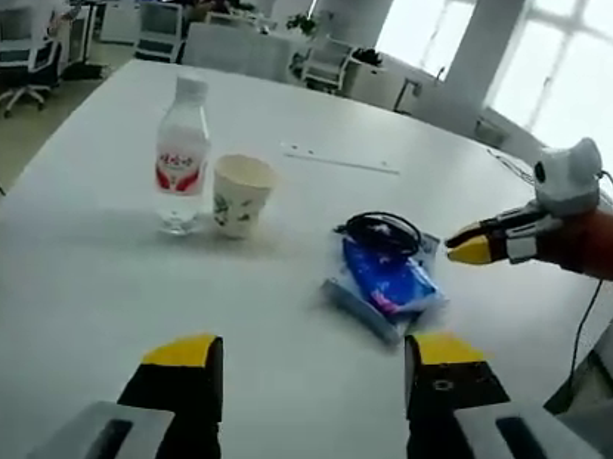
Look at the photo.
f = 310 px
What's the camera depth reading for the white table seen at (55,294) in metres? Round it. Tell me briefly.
The camera is 0.22 meters from the white table seen at (55,294).
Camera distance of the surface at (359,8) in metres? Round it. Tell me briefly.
Somewhere near 4.39 meters.
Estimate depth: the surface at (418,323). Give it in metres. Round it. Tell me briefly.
Roughly 0.34 meters.
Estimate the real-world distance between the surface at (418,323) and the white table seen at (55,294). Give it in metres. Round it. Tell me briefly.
roughly 0.39 meters
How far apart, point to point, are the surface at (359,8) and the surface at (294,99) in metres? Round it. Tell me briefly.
approx 4.97 meters
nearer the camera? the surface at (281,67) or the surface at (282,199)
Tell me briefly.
The surface at (282,199), by the look of it.
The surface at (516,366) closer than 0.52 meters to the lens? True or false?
True
